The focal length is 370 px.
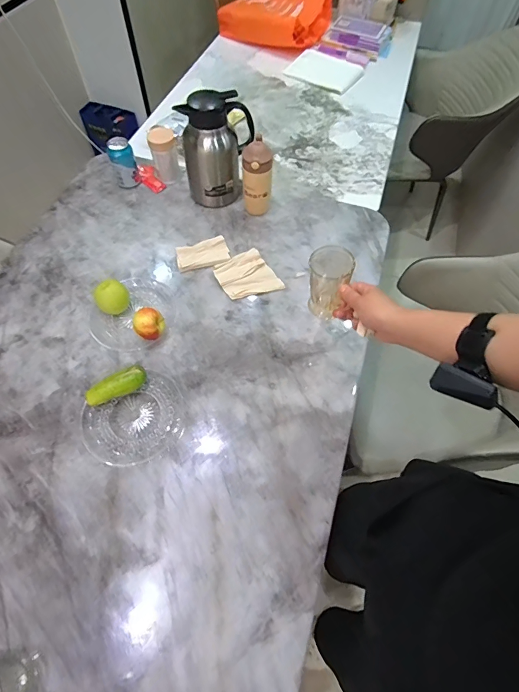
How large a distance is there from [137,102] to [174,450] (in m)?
2.138

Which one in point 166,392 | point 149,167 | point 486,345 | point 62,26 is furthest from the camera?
point 62,26

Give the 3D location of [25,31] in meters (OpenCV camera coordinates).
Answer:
(-1.089, -1.465, 1.737)

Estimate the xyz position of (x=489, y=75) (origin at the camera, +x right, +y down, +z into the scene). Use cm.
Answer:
(102.6, -120.8, 166.6)

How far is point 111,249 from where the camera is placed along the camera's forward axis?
959 mm

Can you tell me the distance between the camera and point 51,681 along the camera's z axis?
0.540 m

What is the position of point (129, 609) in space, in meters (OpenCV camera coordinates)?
(-0.204, 0.412, 0.584)

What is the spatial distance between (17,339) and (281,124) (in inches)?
41.76

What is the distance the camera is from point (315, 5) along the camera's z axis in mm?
1520

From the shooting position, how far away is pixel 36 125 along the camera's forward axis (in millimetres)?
1816

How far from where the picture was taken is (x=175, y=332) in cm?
84.1

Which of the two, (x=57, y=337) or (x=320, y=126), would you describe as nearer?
(x=57, y=337)

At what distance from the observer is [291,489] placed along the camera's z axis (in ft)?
2.209

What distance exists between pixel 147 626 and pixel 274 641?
194 millimetres

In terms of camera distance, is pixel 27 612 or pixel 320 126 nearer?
pixel 27 612

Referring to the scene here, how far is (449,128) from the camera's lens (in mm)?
1614

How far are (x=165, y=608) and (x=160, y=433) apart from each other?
283mm

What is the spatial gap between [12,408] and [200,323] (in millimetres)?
416

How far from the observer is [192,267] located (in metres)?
0.927

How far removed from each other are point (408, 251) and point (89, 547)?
2148mm

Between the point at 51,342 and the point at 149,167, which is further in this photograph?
the point at 149,167

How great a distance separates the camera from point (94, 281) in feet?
2.977

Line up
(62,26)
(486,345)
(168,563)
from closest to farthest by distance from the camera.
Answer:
1. (486,345)
2. (168,563)
3. (62,26)
